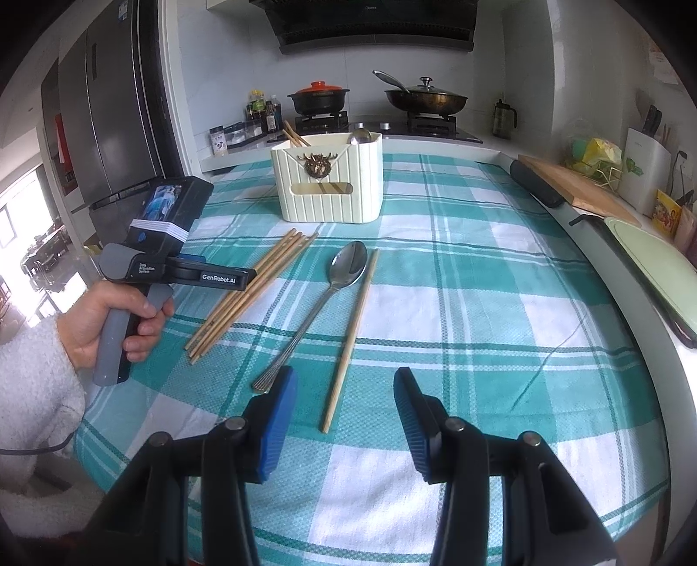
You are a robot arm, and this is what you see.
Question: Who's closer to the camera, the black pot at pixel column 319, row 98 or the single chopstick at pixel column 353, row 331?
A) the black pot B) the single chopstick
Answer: B

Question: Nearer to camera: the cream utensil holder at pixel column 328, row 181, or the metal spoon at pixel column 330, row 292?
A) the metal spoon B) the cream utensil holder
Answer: A

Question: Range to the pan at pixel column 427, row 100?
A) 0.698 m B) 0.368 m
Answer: A

